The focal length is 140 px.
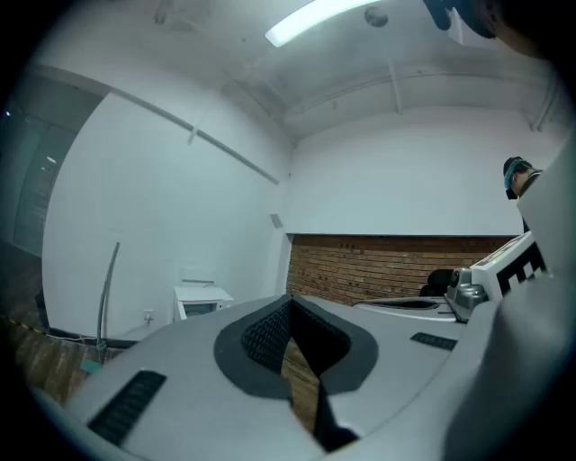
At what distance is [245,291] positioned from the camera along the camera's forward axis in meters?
1.512

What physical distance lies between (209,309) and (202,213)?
2.869 feet

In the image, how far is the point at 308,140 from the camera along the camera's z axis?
2.002 m

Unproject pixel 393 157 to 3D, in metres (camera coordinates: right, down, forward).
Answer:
(1.147, -0.803, 1.178)

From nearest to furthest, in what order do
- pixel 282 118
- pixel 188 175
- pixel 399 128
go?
pixel 188 175
pixel 399 128
pixel 282 118

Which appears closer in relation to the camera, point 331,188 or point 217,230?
point 217,230

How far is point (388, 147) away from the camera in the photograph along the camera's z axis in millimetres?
1225

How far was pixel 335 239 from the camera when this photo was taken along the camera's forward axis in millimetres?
1558

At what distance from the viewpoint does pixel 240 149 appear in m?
1.359

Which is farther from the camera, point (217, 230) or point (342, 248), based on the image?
point (342, 248)

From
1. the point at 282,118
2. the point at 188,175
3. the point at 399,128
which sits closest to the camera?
the point at 188,175

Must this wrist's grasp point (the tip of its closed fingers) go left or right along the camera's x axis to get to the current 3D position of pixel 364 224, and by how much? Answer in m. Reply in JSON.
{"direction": "right", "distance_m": 0.742}

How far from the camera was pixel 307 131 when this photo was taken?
76.70 inches

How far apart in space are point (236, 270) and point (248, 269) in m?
0.172

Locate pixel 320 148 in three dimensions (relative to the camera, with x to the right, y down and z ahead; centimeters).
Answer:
(46.1, -121.0, 180.9)

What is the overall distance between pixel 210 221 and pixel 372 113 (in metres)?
2.455

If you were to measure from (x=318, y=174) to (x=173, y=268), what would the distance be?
1.924m

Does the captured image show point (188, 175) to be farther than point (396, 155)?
No

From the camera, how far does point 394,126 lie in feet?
3.909

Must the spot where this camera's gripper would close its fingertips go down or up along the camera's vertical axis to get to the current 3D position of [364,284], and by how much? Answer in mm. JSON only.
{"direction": "down", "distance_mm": 507}

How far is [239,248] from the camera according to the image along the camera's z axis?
57.79 inches

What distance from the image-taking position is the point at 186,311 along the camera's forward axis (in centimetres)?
88.6

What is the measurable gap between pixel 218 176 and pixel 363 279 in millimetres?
1829

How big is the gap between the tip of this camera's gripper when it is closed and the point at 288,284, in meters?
1.841

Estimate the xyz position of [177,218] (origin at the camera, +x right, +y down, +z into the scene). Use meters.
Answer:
(-0.957, -0.098, 0.971)

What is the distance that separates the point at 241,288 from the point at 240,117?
2043 mm

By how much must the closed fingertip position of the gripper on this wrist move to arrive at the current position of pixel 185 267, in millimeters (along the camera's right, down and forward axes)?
(-923, 283, 898)
